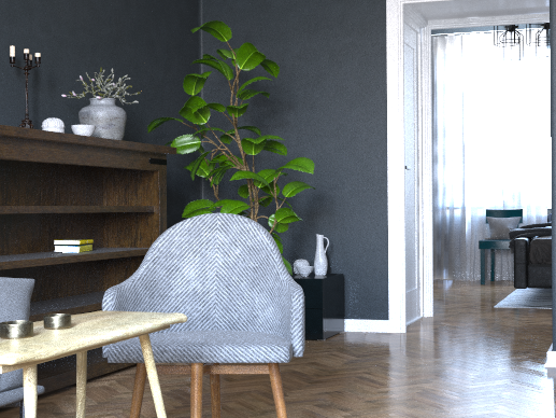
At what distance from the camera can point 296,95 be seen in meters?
6.53

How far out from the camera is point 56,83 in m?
5.11

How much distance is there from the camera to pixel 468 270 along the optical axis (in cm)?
1065

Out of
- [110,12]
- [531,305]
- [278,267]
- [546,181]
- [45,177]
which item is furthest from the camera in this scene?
[546,181]

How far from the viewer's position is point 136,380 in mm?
3150

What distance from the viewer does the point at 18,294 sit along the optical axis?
10.8ft

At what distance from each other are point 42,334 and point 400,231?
4.28m

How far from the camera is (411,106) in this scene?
6.89 m

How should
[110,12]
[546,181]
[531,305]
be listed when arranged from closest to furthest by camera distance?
[110,12] → [531,305] → [546,181]

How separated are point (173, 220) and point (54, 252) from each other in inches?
62.3

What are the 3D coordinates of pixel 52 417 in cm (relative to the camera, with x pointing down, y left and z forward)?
(83, 90, 387)

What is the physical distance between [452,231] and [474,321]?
396 cm

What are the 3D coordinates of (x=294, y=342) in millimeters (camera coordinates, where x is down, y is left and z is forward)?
(420, -52, 3020)

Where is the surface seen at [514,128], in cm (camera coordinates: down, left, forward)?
(-89, -263, 1045)

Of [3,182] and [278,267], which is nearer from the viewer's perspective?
[278,267]

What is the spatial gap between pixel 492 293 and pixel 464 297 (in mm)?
517

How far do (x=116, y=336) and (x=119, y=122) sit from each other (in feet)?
9.54

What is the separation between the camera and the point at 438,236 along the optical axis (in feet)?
35.4

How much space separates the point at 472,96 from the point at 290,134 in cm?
461

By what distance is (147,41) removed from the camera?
19.9 feet

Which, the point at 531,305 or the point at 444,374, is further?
the point at 531,305

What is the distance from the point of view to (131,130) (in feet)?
19.2

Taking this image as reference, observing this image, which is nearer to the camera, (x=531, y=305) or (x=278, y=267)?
(x=278, y=267)
